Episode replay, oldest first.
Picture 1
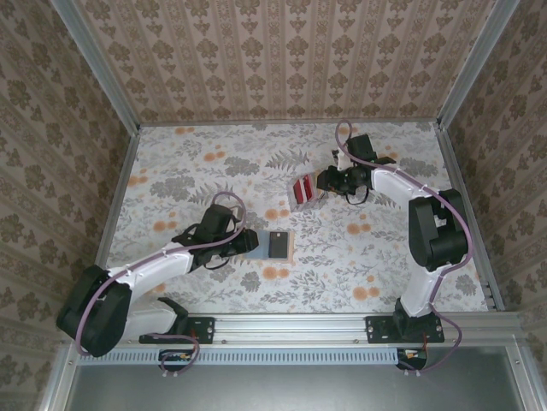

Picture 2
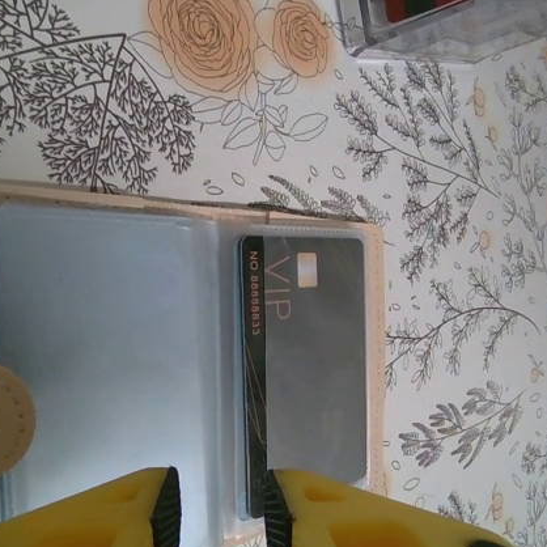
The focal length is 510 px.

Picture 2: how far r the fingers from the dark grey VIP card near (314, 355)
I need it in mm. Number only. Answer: 81
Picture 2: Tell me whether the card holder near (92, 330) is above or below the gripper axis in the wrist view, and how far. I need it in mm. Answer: 12 up
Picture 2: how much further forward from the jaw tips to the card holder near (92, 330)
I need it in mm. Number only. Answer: 40
